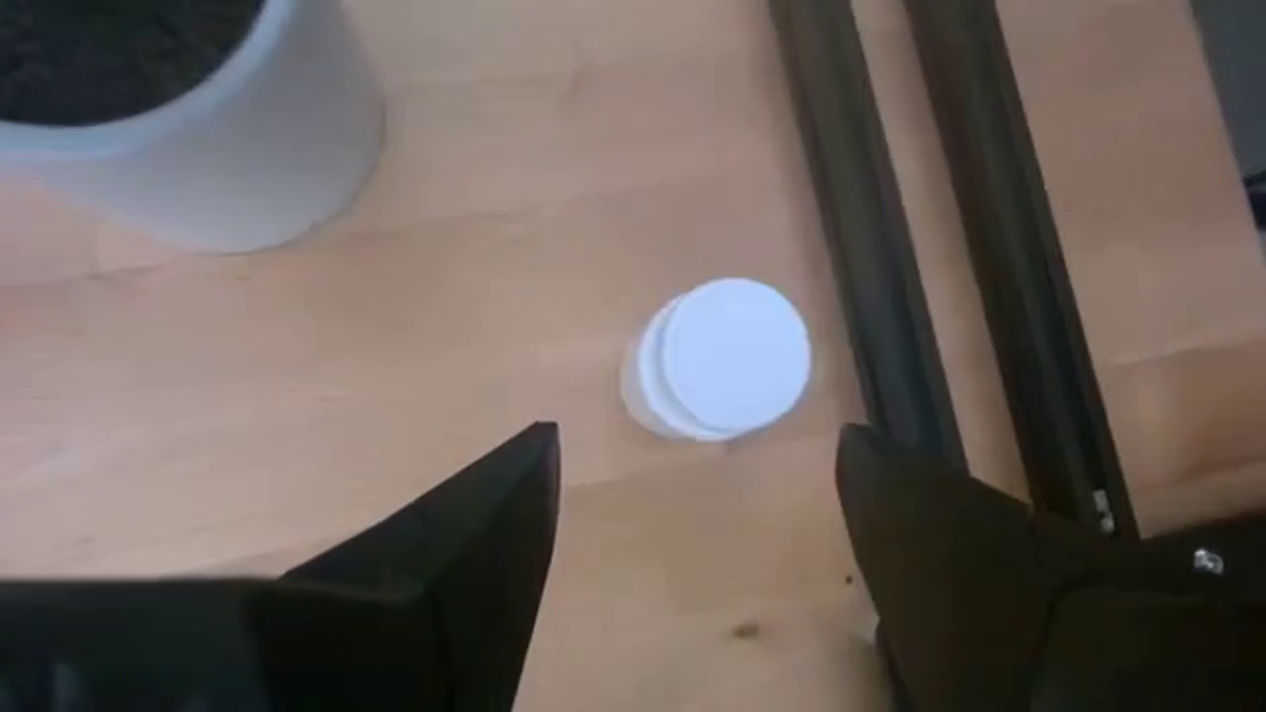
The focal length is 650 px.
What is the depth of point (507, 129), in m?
0.22
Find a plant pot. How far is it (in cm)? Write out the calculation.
Position in the image: (226, 169)
Opposite edges: (91, 205), (372, 77)
Apparent span = sqrt((372 - 91)^2 + (205 - 77)^2) = 309 px
Real span: about 8.0 cm
Depth = focal length * real span / apparent span = 650 * 8.0 / 309 = 16.8 cm
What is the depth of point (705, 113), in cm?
22.9
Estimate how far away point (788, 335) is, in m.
0.15
